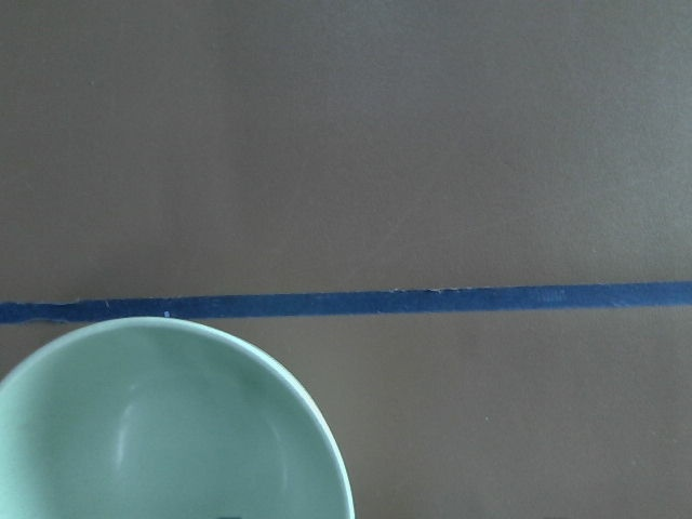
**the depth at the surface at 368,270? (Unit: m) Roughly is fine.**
The depth is 0.22m.

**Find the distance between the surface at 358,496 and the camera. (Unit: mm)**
The depth is 214mm.

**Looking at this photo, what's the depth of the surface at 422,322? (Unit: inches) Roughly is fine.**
That's 8in.

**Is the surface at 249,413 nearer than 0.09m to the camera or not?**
No

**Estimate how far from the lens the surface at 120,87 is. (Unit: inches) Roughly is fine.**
9in or so.

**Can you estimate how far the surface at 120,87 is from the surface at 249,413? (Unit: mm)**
Just about 153mm.

